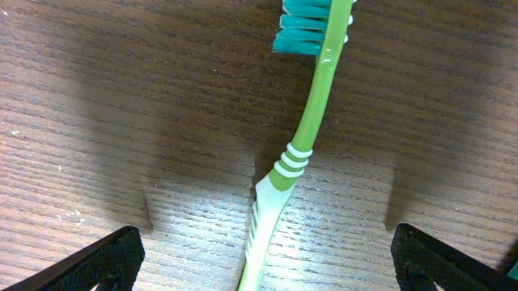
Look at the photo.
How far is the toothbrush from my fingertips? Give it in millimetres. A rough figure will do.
74 millimetres
